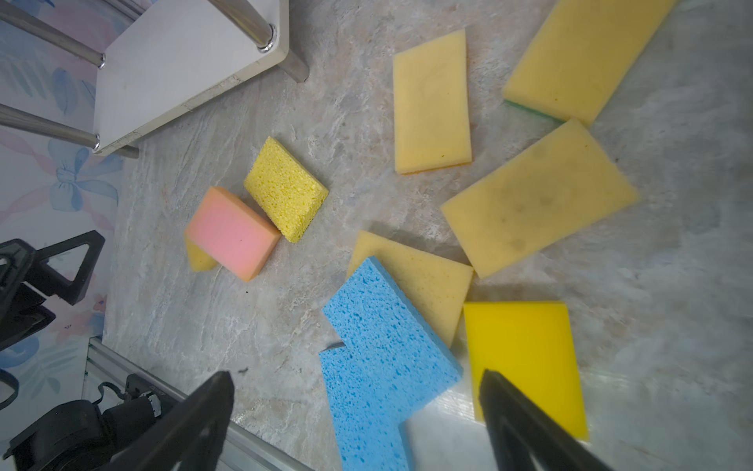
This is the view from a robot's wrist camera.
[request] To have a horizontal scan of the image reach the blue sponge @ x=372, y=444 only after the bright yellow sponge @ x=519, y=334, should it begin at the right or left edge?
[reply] right
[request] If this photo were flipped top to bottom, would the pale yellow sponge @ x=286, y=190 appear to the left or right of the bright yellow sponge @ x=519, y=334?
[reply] left
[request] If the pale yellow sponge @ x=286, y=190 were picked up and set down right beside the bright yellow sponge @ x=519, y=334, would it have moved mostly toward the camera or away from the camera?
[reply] toward the camera
